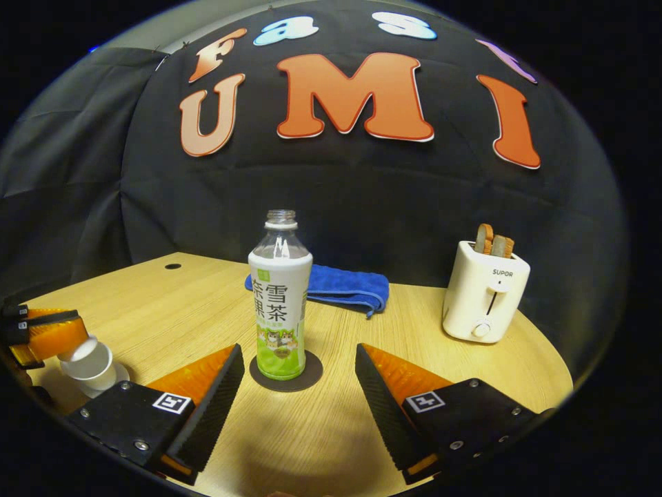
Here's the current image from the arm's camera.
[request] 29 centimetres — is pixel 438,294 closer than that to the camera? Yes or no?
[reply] no
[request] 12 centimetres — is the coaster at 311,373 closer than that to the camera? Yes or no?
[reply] no
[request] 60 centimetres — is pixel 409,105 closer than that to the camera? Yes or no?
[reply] yes
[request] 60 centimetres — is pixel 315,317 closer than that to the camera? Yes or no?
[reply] yes
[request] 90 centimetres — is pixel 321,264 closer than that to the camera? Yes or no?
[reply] yes
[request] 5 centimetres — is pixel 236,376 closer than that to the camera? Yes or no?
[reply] no
